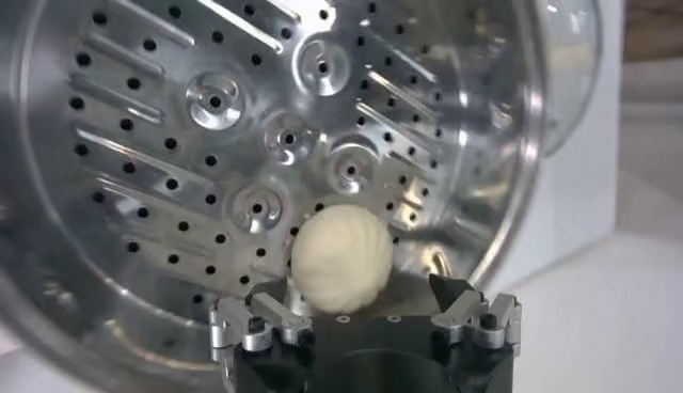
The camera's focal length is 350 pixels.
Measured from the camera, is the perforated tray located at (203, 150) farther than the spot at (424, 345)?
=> Yes.
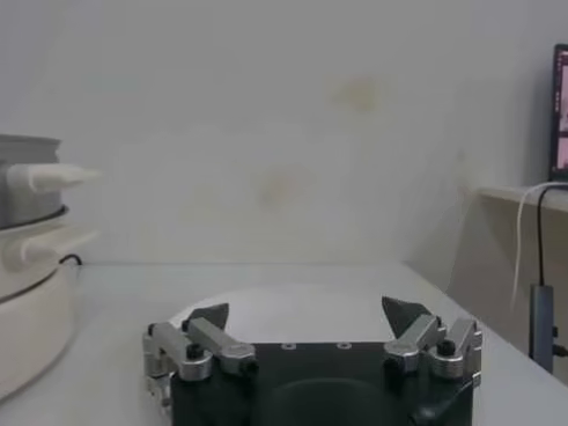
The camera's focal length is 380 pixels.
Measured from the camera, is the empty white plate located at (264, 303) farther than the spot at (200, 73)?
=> No.
